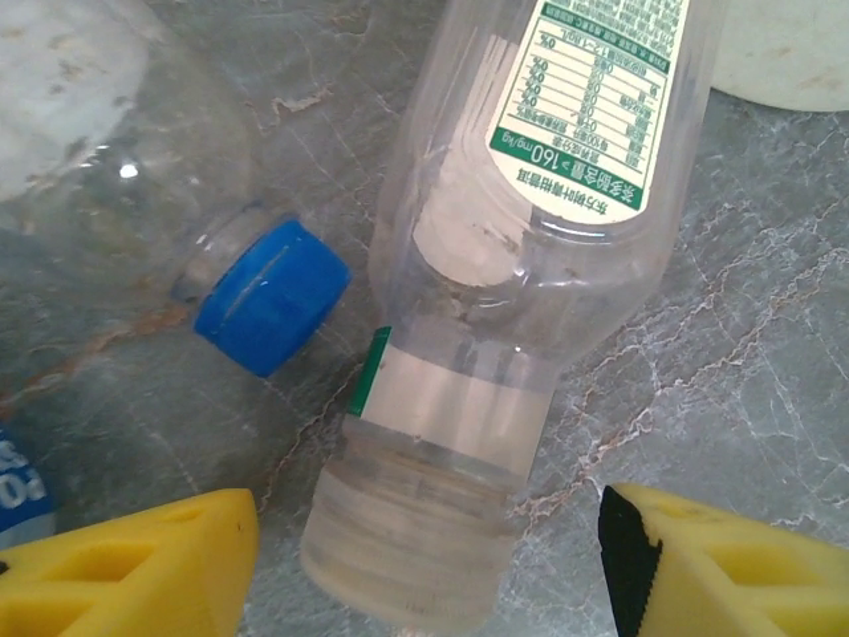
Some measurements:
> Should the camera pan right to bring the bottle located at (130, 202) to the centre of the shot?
no
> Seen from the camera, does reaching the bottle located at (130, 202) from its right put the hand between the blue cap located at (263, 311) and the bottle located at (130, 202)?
yes
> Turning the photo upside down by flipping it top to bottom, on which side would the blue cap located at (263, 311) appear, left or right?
left
